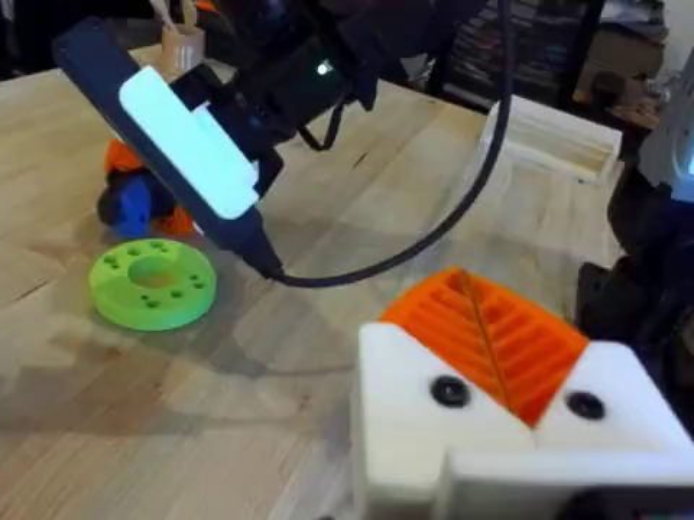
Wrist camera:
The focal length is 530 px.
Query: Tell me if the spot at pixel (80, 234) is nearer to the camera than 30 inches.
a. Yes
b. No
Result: a
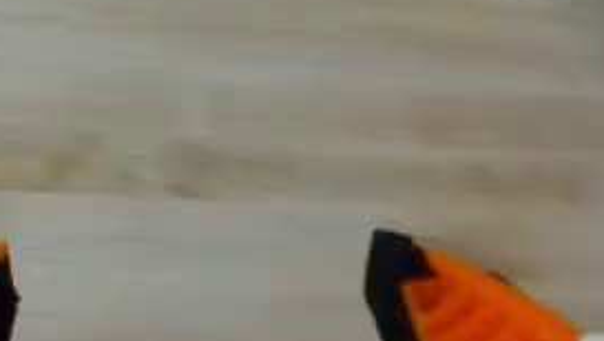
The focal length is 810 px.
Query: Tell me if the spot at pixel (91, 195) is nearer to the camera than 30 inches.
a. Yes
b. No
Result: a
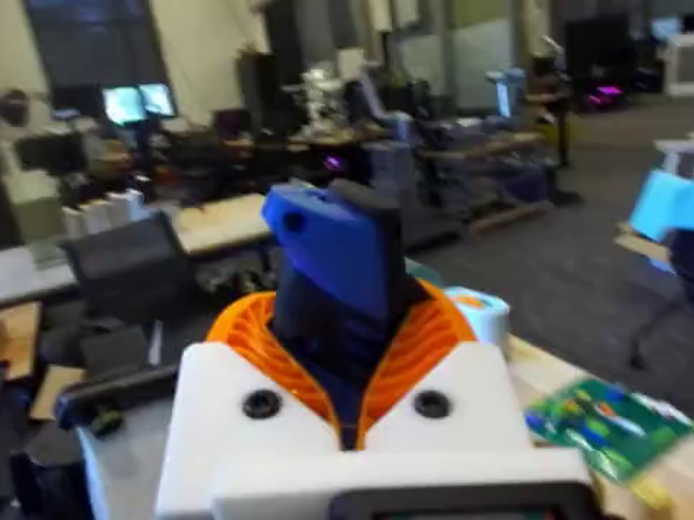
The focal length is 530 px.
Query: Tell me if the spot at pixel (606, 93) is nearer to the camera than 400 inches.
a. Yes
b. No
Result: a
